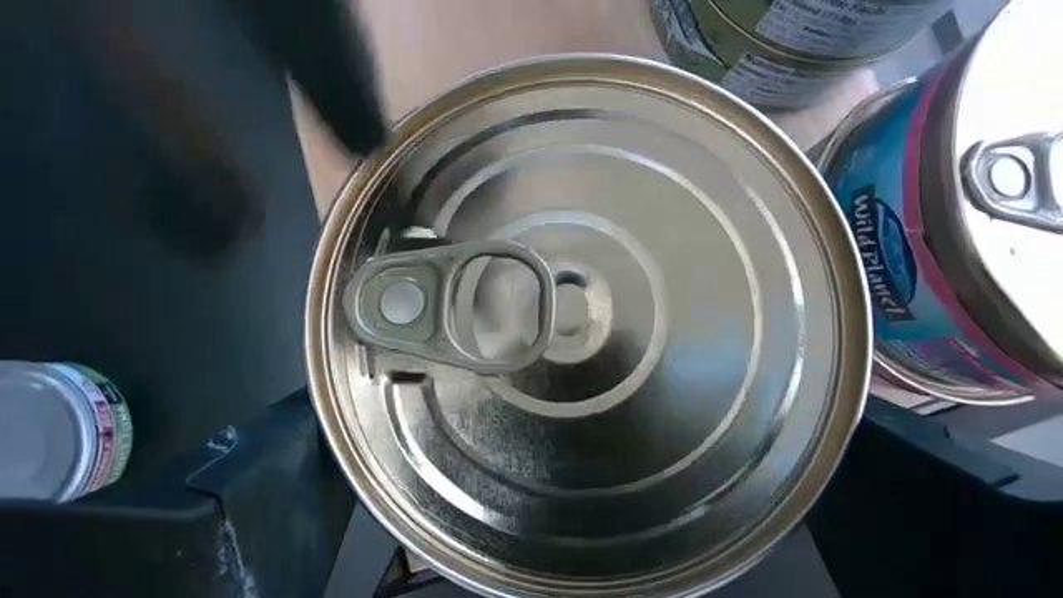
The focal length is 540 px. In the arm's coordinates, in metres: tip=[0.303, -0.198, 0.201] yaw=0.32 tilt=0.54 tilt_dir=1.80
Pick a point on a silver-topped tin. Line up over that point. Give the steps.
Silver-topped tin: pixel (573, 316)
Spot straight below the gripper: (581, 391)
Gap right in the picture ~ -0.005 m
Gap up in the picture ~ 0.011 m
Picture right, in the arm's axes = (cos(yaw), sin(yaw)) = (cos(0.32), sin(0.32)) = (0.949, 0.315)
Picture up, in the arm's axes = (-sin(yaw), cos(yaw)) = (-0.315, 0.949)
Move = gap right * picture right + gap up * picture up = -0.005 * (0.949, 0.315) + 0.011 * (-0.315, 0.949) = (-0.008, 0.009) m
Goal = tip + move = (0.303, -0.198) + (-0.008, 0.009) = (0.295, -0.189) m
Distance to move = sqrt((-0.008)**2 + 0.009**2) = 0.012 m
Already lined up (within 0.02 m)? 0.012 < 0.02, so yes
